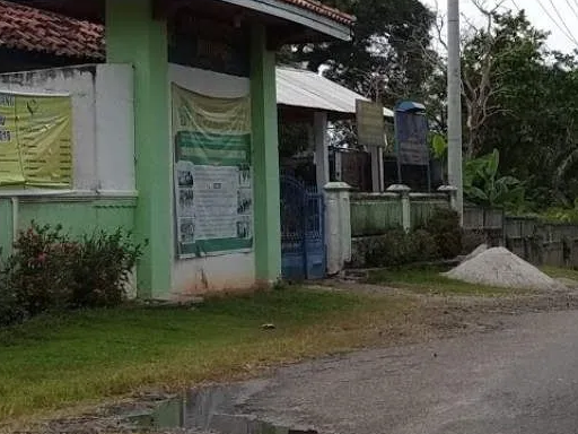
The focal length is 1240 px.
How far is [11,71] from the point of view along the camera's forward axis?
1479cm

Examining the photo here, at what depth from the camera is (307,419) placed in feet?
23.4

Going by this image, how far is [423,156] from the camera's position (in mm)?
24083

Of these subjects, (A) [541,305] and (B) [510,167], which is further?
(B) [510,167]

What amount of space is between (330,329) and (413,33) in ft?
87.4

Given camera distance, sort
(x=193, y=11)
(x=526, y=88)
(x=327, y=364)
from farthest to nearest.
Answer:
(x=526, y=88), (x=193, y=11), (x=327, y=364)

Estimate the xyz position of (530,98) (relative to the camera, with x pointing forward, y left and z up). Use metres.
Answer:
(32.71, -6.45, 3.16)

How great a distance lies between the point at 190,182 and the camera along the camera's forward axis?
45.1ft

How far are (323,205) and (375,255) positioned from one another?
64.8 inches

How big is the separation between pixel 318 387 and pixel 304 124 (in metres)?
16.1

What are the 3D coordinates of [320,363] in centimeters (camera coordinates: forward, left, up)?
(956, -24, -112)

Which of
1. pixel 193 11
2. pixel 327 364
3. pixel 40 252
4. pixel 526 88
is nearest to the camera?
pixel 327 364

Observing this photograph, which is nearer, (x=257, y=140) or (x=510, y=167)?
(x=257, y=140)

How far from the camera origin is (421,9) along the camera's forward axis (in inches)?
1484

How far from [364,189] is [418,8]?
42.7 feet

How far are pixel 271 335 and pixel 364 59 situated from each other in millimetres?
27232

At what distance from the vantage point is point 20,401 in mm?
7782

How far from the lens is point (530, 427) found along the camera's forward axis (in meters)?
6.39

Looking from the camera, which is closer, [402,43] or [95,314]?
[95,314]

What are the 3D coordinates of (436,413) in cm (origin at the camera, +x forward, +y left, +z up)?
(702, -83, -111)

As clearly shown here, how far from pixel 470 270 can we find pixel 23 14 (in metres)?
7.95

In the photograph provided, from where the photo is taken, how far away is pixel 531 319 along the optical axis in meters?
13.0

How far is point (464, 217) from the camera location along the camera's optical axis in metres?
23.6
